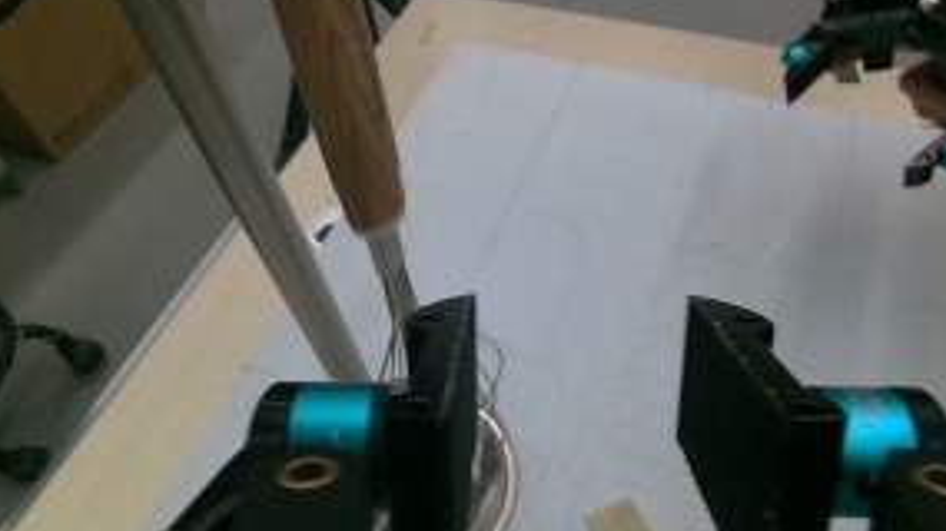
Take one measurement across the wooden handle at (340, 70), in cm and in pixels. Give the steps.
Physical size: about 1.7 cm
Edges: (299, 82), (372, 61)
Apparent size = sqrt((372 - 299)^2 + (82 - 61)^2) = 76 px
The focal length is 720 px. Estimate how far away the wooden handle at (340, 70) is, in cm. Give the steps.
Depth = focal length * physical size / apparent size = 720 * 1.7 / 76 = 16.1 cm
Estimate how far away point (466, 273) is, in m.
0.55
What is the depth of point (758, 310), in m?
0.52
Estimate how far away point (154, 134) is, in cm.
159.7
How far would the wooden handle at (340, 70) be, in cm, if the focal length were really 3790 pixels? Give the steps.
Depth = focal length * physical size / apparent size = 3790 * 1.7 / 76 = 84.8 cm
